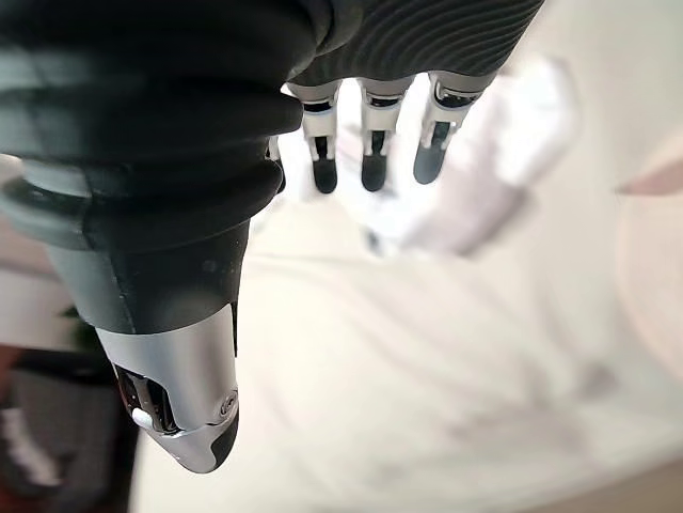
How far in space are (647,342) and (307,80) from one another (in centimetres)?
26.9

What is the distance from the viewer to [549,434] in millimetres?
283

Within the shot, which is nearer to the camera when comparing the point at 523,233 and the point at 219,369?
the point at 219,369

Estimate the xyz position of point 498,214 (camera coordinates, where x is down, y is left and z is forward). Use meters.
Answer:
(-0.045, -0.131, 0.256)

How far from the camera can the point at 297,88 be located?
110 millimetres

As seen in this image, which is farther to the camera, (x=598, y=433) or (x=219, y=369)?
(x=598, y=433)

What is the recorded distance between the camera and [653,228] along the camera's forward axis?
204 mm

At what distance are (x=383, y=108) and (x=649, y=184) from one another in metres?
0.19

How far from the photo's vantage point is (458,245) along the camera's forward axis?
0.27 meters

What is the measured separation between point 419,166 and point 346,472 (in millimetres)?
315

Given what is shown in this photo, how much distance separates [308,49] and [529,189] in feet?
0.78

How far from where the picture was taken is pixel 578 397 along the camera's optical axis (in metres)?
0.25

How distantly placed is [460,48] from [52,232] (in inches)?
3.94

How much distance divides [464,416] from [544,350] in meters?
0.09

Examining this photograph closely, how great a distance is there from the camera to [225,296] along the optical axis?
6.8 centimetres

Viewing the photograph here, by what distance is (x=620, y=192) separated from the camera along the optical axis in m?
0.21

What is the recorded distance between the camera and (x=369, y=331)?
31.9cm

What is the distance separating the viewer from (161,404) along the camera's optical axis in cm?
7.2

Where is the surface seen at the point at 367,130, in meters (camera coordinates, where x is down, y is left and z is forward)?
(-0.065, -0.019, 0.155)

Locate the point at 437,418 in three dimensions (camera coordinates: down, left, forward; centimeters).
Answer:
(12.6, -9.6, 29.2)
